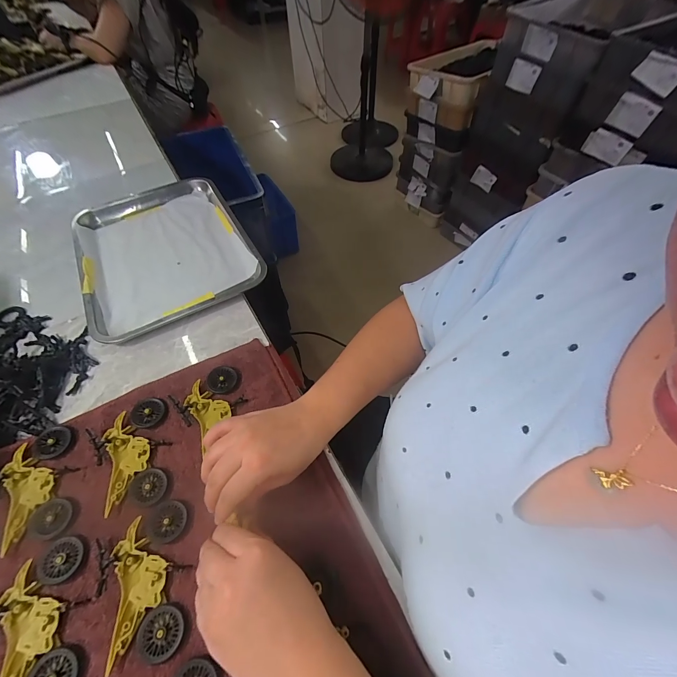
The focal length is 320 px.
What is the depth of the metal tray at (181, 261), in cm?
54.7
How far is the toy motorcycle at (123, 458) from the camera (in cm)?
35.0
